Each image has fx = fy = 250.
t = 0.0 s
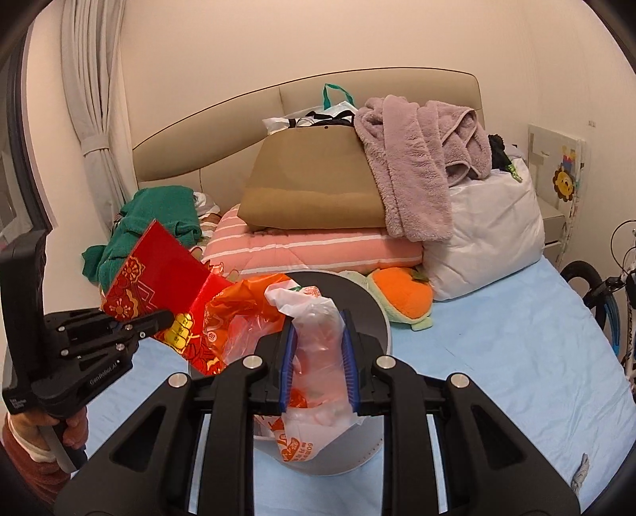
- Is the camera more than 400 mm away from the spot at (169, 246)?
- Nope.
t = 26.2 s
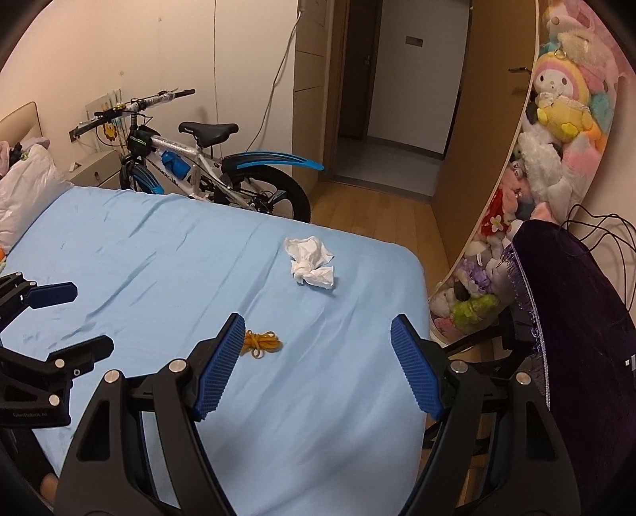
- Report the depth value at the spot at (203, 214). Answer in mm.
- About 503 mm.
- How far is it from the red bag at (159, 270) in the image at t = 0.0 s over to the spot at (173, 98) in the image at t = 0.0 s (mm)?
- About 1145 mm.
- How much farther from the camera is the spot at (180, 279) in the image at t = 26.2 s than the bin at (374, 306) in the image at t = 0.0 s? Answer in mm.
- 109 mm.
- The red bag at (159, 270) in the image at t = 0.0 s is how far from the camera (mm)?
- About 174 mm.
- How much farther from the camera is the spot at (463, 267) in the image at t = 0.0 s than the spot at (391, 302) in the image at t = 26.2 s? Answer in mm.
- 157 mm.
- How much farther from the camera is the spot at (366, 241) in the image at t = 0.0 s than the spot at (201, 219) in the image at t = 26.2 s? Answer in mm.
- 85 mm.
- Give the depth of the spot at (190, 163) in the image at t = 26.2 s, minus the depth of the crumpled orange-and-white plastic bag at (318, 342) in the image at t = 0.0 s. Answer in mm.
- 792 mm.
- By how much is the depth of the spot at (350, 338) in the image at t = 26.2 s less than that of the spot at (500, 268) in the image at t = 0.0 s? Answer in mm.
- 208 mm.
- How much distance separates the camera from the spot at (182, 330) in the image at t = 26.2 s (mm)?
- About 300 mm.
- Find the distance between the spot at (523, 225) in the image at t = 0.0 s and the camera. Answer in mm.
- About 486 mm.
